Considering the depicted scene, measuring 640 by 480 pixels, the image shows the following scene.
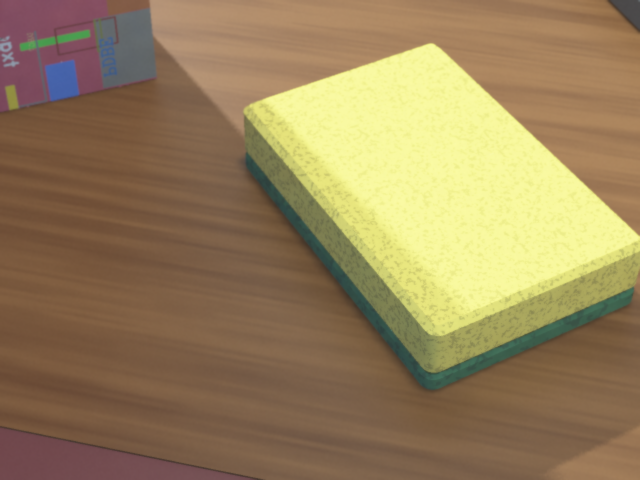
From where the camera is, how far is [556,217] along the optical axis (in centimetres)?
37.5

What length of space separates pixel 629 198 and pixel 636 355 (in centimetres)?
6.5

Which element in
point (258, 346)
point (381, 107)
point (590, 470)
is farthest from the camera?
point (381, 107)

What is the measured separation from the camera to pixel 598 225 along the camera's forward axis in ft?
1.224

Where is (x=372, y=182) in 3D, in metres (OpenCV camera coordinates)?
(0.015, -0.016, 0.386)

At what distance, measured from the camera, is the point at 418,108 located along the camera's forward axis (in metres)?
0.410

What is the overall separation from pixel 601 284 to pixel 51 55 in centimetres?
19.2

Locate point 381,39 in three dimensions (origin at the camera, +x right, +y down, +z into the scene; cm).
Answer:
(2.2, -7.1, 47.8)

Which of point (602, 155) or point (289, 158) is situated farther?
point (602, 155)

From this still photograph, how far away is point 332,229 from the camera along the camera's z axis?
38.0 centimetres

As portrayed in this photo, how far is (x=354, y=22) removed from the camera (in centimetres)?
48.6

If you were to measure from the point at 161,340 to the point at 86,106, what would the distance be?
11.0 cm

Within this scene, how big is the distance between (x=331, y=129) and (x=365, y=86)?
2.4 centimetres

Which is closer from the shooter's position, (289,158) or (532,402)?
(532,402)

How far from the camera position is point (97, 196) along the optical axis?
1.368ft

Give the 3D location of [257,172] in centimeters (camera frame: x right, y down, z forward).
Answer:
(-1.9, -2.1, 41.8)

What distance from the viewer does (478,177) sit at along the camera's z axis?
1.271 ft

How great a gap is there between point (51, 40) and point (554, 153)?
0.166 meters

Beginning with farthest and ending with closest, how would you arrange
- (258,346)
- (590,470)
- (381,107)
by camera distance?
(381,107), (258,346), (590,470)

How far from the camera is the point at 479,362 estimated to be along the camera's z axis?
1.190 feet

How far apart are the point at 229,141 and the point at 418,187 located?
80 millimetres

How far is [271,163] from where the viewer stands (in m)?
0.405
